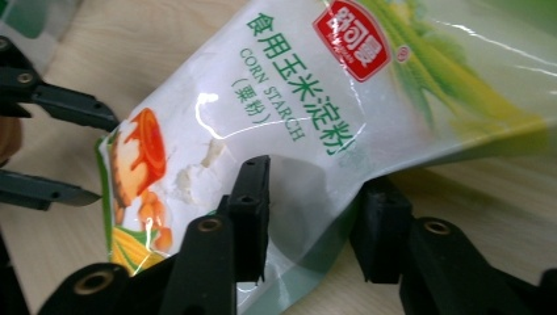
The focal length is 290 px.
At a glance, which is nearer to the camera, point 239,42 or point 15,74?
point 239,42

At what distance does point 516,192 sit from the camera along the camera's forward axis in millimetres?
91

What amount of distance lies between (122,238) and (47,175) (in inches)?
8.81

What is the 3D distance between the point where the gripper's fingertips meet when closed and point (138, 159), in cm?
6.6

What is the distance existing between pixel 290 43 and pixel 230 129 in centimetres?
4.3

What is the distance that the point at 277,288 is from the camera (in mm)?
93

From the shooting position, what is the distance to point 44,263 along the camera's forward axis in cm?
22.5

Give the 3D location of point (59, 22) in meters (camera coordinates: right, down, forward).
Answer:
(-0.254, -0.157, 0.330)

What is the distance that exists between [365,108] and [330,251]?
0.04 metres

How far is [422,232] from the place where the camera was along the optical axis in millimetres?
64

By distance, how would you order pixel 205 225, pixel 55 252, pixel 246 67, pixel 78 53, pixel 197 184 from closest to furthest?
1. pixel 205 225
2. pixel 197 184
3. pixel 246 67
4. pixel 55 252
5. pixel 78 53

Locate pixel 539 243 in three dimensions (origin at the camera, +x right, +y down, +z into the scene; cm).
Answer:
(7.9, 2.6, 8.5)

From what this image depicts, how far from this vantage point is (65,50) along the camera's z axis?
1.077 feet

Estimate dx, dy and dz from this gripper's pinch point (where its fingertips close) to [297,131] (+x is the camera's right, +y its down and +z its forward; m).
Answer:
(-0.003, -0.014, -0.024)

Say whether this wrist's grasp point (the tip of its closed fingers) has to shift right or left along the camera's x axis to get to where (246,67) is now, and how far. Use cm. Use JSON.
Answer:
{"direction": "left", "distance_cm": 2.1}

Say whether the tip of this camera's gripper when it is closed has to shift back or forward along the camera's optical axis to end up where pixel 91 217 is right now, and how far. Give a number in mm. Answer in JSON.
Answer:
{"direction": "forward", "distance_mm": 96}

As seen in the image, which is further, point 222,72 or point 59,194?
point 59,194

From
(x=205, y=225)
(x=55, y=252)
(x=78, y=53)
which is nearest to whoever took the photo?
(x=205, y=225)

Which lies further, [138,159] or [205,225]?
[138,159]

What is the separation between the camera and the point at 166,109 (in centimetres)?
10.4

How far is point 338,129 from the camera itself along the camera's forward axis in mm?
85

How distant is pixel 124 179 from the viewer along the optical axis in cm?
11.5

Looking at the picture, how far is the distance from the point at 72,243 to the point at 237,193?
208 millimetres

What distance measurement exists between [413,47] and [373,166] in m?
0.04

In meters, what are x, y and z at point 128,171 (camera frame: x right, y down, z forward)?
(-0.061, 0.006, 0.116)

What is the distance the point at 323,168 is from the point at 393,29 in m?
0.06

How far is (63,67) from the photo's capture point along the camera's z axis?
0.32 m
